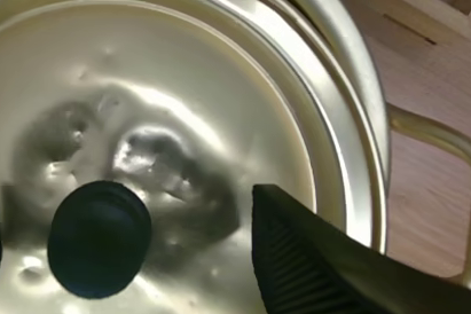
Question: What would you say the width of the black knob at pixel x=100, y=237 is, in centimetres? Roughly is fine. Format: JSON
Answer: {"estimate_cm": 3}

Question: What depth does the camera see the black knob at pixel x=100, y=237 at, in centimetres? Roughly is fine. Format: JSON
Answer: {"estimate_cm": 12}

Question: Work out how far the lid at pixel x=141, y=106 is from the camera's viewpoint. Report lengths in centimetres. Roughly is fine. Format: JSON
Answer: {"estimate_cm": 14}

